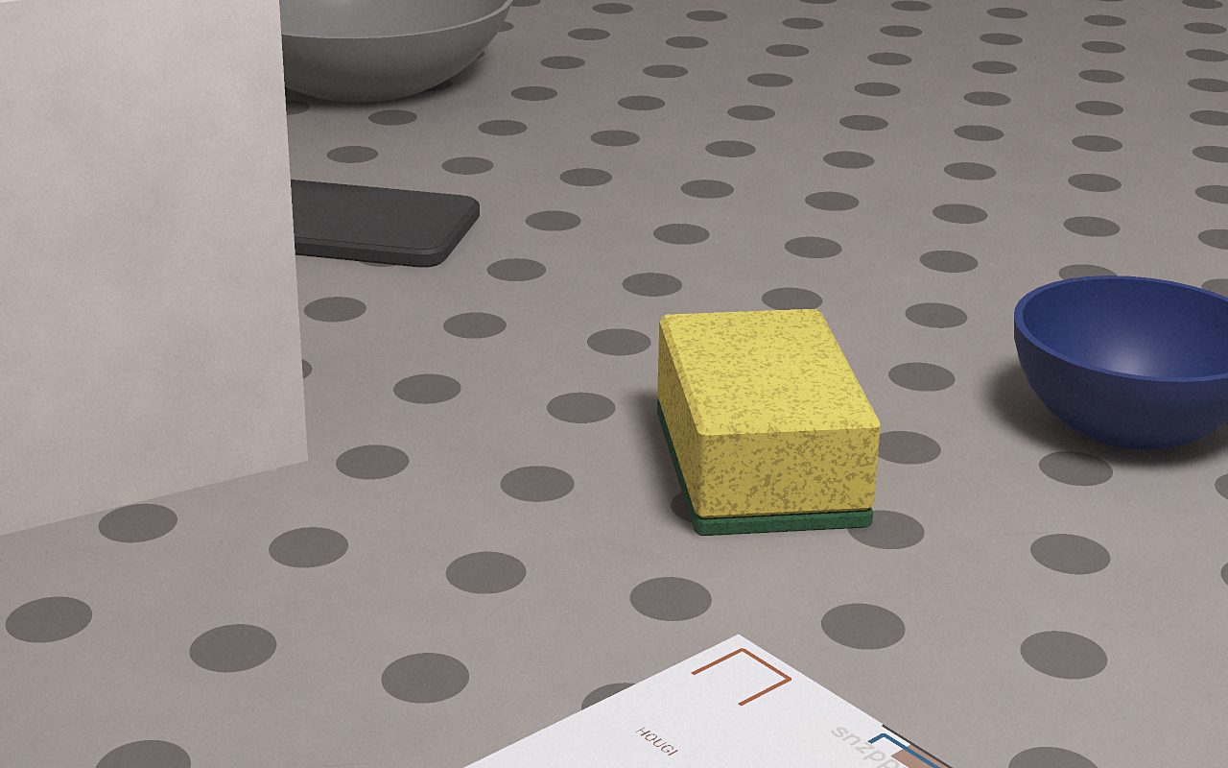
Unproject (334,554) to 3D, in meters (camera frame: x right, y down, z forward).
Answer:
(-0.088, 0.054, 0.615)

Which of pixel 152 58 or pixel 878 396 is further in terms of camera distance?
pixel 878 396

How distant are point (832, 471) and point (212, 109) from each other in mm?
225

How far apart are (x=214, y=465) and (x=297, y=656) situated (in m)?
0.110

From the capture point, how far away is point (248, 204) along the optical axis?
0.621 metres

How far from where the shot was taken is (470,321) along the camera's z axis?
0.776m

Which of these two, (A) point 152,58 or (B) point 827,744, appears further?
(A) point 152,58

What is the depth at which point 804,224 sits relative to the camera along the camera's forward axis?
2.871 ft

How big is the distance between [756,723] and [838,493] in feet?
0.600

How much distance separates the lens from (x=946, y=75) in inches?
42.52

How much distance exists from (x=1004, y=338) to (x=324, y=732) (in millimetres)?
351

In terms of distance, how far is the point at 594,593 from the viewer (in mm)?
596

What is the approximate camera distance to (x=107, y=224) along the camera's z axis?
600 millimetres

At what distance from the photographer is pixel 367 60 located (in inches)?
38.34

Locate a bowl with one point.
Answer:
[1131,344]

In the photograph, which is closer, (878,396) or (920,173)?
(878,396)

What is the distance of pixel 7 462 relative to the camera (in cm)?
61.4

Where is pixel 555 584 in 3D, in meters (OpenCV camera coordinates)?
(-0.018, 0.062, 0.601)
